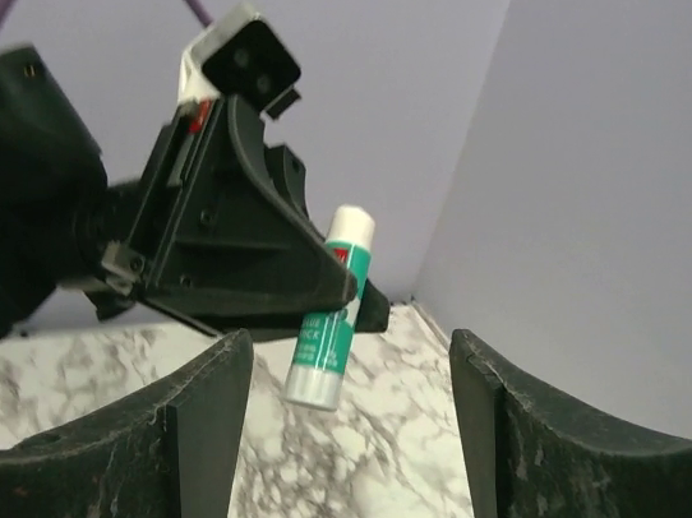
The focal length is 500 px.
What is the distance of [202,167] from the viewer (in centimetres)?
21.8

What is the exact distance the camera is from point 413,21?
707 millimetres

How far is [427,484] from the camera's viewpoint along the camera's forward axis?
0.63 metres

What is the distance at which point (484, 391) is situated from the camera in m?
0.10

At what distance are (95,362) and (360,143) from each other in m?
0.49

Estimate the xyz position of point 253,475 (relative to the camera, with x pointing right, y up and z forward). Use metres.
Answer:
(-0.111, -0.260, 0.596)

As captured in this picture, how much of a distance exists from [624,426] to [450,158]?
83.5cm

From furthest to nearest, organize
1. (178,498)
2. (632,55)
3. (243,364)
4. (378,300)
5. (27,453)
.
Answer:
(632,55)
(378,300)
(243,364)
(178,498)
(27,453)

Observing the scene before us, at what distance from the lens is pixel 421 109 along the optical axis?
0.80 meters

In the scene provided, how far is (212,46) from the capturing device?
0.821 ft

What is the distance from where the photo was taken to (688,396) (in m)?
0.53

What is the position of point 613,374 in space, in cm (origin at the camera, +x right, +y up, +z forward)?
(34.4, -14.8, 61.9)

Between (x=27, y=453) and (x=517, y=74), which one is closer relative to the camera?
(x=27, y=453)

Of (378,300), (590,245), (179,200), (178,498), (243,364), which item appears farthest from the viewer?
(590,245)

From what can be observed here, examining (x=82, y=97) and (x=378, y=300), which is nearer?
(x=378, y=300)

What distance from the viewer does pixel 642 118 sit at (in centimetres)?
57.8

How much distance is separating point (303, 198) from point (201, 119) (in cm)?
6.0

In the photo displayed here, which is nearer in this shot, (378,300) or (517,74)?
(378,300)

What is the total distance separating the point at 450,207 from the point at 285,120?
1.150ft

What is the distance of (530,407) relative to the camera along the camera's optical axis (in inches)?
3.29

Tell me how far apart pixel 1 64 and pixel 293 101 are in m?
0.14

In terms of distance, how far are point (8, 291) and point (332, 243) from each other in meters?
0.19

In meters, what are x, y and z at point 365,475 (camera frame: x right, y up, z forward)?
(0.025, -0.276, 0.627)
